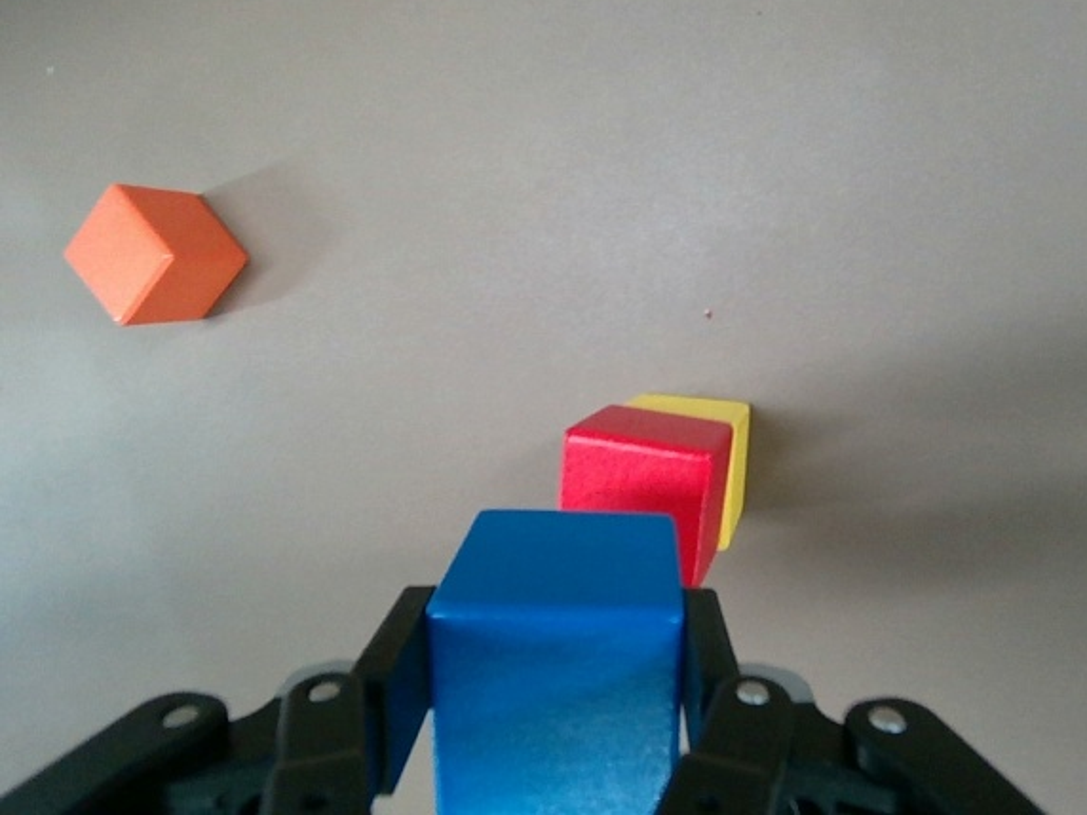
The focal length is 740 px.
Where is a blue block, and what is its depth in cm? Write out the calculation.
Pixel: (555, 614)
Opposite edges: (432, 663), (677, 663)
Apparent size = 677 - 432 = 245 px
Actual size ≈ 4.7 cm
Distance from the camera = focal length × actual size / apparent size = 740 × 4.7 / 245 = 14.2 cm
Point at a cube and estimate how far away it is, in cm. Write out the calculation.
Pixel: (154, 253)
Opposite edges: (97, 299), (208, 210)
Apparent size = √((208 - 97)² + (299 - 210)²) = 142 px
Actual size ≈ 6.7 cm
Distance from the camera = focal length × actual size / apparent size = 740 × 6.7 / 142 = 34.9 cm
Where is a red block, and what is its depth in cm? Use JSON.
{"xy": [631, 458], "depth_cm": 22.3}
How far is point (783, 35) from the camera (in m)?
0.296
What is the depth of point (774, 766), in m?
0.096
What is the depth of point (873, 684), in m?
0.314
